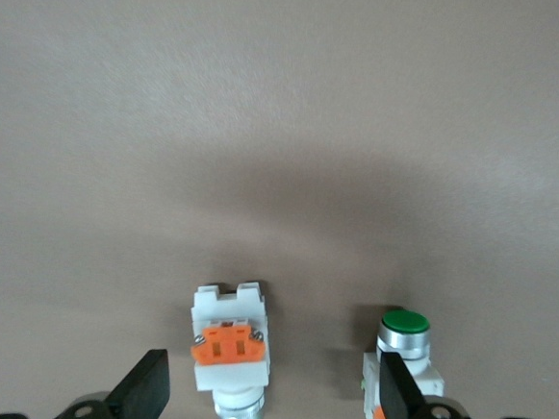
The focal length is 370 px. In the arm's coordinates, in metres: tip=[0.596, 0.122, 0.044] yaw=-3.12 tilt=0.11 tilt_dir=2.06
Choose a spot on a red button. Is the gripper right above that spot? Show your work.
Red button: at (231, 358)
Going straight down, the gripper lands at: (274, 322)
Error right in the image ≈ -0.022 m
Error up in the image ≈ -0.007 m
Image right, in the arm's axes = (cos(yaw), sin(yaw)) = (cos(-3.12), sin(-3.12)) = (-1.000, -0.022)
Image up, in the arm's axes = (-sin(yaw), cos(yaw)) = (0.022, -1.000)
Move = error right × image right + error up × image up = -0.022 × (-1.000, -0.022) + (-0.007) × (0.022, -1.000) = (0.022, 0.007) m
New position = tip + move = (0.596, 0.122) + (0.022, 0.007) = (0.618, 0.129) m
Distance to move = √(0.022² + 0.007²) = 0.023 m
Lined up (within 0.02 m)? 0.023 ≥ 0.02, so no
